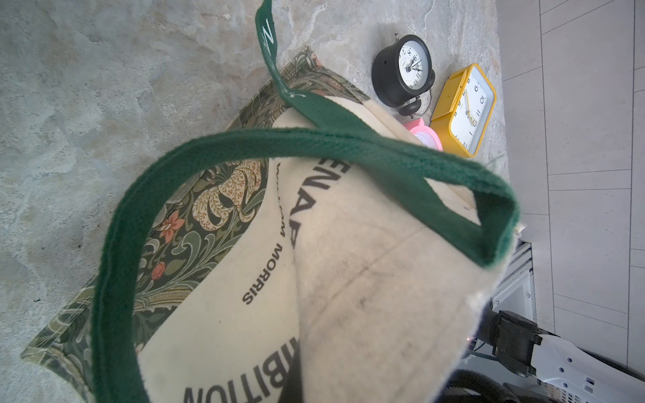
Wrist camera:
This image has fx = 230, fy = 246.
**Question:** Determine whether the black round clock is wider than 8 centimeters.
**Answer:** Yes

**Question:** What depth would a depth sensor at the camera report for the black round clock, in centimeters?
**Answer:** 36.0 centimeters

